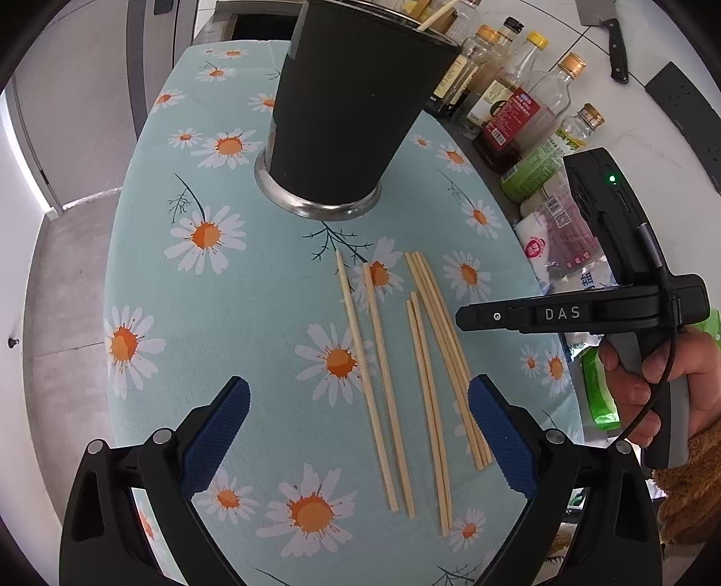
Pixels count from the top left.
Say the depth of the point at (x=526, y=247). The estimated depth of the point at (x=526, y=247) from the camera is 30.8 cm.
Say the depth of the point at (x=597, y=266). The estimated depth of the point at (x=597, y=266) from the camera is 24.6 cm.
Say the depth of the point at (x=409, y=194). The estimated depth of the point at (x=409, y=194) from the camera is 27.2 cm.
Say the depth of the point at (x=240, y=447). The estimated depth of the point at (x=240, y=447) from the camera is 13.8 cm.
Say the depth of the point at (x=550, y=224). The estimated depth of the point at (x=550, y=224) from the camera is 27.7 cm.
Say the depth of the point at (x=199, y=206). The estimated depth of the point at (x=199, y=206) from the camera is 18.4 cm.
